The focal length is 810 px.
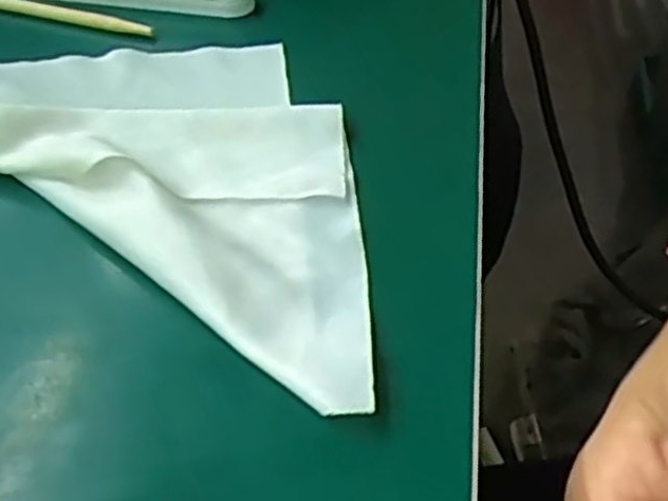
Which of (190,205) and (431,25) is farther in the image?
(431,25)

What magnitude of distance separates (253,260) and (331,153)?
0.172ft

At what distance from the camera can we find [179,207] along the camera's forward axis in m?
0.23

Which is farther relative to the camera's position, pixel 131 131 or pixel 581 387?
pixel 581 387

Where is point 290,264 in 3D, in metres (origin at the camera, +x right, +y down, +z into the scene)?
(-0.012, 0.004, 0.214)

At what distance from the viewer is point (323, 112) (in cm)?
26.2

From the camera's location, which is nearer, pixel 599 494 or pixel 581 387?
pixel 599 494

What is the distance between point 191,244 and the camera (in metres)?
0.21

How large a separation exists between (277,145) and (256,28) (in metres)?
0.11

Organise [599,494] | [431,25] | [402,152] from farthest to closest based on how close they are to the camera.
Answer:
[402,152] > [431,25] > [599,494]

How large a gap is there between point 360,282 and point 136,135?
93 millimetres

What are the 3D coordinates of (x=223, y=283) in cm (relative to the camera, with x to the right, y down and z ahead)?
(-2.8, 0.8, 20.3)

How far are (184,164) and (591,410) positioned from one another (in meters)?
0.90

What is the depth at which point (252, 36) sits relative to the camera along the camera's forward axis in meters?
0.34

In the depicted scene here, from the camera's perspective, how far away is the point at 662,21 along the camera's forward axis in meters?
1.78

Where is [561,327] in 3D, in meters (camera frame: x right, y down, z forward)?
(0.313, 0.105, 1.125)

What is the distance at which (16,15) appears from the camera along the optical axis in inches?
13.00

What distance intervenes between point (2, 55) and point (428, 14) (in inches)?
8.84

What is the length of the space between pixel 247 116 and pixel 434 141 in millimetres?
269

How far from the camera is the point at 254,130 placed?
0.26 m

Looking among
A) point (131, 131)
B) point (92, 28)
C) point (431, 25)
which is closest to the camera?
point (131, 131)

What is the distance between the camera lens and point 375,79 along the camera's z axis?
1.495ft

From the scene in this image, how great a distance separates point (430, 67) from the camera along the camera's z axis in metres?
0.48
